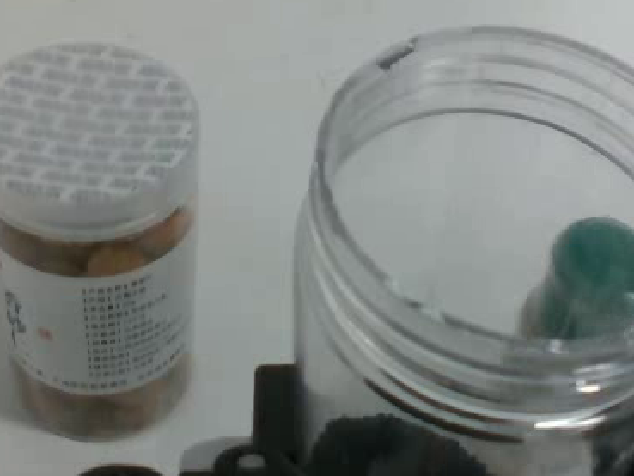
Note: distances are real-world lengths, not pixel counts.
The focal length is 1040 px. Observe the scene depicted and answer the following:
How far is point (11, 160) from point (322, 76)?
0.801 ft

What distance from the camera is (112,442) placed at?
13.98 inches

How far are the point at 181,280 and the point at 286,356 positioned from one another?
0.082 metres

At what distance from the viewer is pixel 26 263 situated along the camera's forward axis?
288mm

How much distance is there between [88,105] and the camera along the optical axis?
0.953 ft

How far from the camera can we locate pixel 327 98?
48.7 cm

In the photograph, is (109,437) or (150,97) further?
(109,437)

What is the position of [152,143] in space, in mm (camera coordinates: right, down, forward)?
(-45, -26, 284)

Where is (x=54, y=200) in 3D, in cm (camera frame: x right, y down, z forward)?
(-6.8, -1.0, 26.8)

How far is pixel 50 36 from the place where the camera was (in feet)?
1.610

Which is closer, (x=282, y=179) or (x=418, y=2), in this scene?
(x=282, y=179)

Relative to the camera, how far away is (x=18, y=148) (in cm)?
27.6

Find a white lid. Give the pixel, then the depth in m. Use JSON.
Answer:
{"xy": [83, 136], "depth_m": 0.283}

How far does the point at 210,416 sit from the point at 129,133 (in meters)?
0.124

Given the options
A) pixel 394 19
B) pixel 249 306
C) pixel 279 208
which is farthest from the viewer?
pixel 394 19

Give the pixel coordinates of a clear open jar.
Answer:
(514, 317)

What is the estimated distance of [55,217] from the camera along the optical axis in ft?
0.893

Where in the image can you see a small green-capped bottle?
(609, 274)

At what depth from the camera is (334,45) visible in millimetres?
512

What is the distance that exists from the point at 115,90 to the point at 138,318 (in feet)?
0.223
